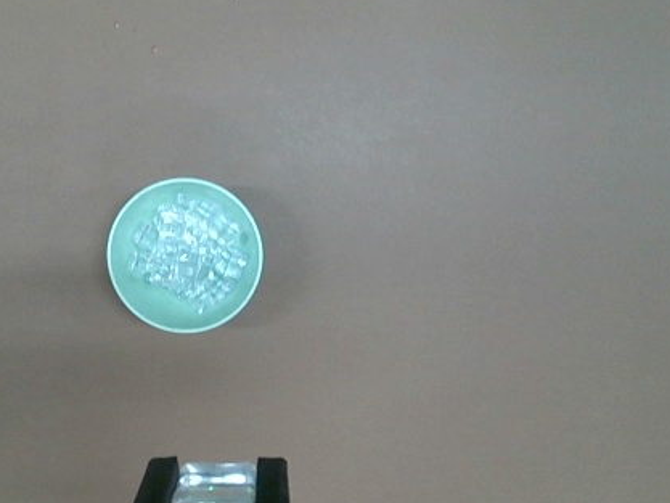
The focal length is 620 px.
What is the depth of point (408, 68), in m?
0.572
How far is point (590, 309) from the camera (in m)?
0.604
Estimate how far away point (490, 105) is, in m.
0.577
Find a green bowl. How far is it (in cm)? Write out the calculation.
Location: (163, 310)
Opposite edges: (108, 256), (262, 256)
Span in pixels = 262 - 108 = 154 px
True span ≈ 13.6 cm
Distance from the camera = focal length · true span / span in pixels = 620 · 13.6 / 154 = 54.8 cm
